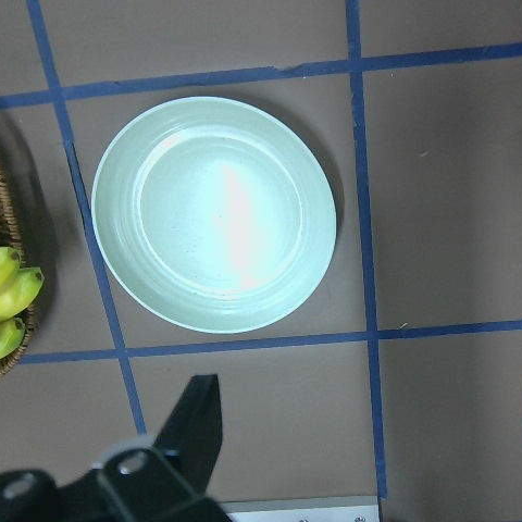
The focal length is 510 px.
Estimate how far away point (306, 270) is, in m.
0.432
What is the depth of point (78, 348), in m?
0.482
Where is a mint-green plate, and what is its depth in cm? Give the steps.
Position in the image: (214, 223)
Opposite edges: (92, 214), (334, 214)
Size in pixels = 334 - 92 = 242 px
Physical size ≈ 19.6 cm
Depth = focal length * physical size / size in pixels = 510 * 19.6 / 242 = 41.3 cm
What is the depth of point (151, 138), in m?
0.399
